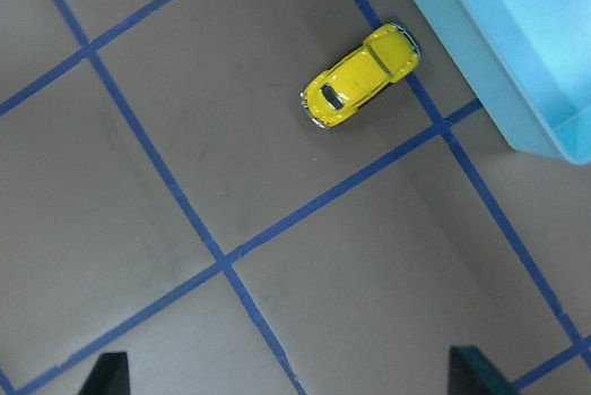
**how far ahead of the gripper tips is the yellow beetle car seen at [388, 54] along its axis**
About 30.5 cm

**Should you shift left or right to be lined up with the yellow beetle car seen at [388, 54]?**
Right

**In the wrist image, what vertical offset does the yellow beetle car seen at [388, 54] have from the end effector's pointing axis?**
13.1 cm up

